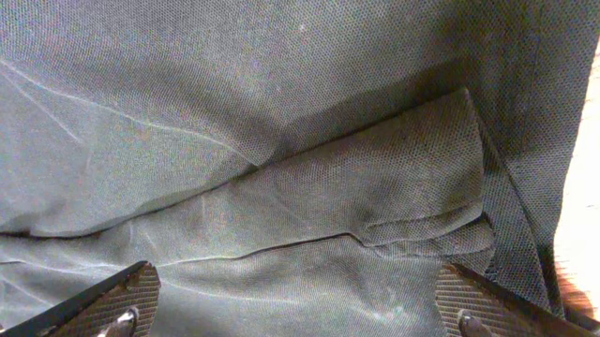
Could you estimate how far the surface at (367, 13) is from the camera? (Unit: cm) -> 9.8
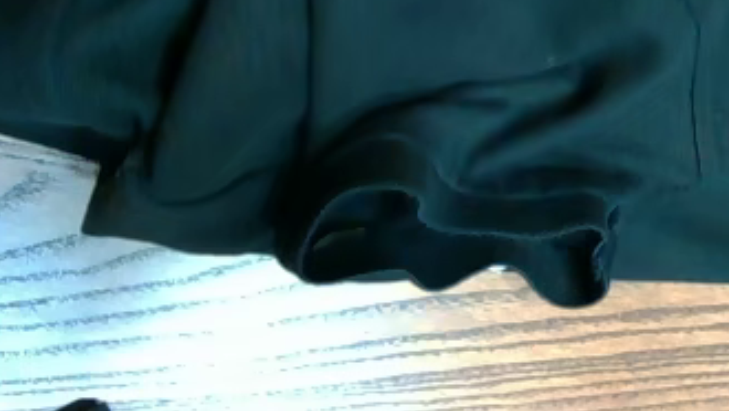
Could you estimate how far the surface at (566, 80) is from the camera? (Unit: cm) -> 22.3
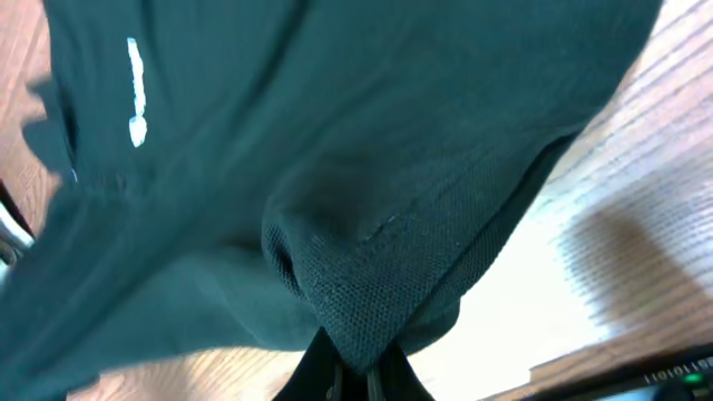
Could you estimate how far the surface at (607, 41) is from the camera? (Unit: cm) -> 19.1
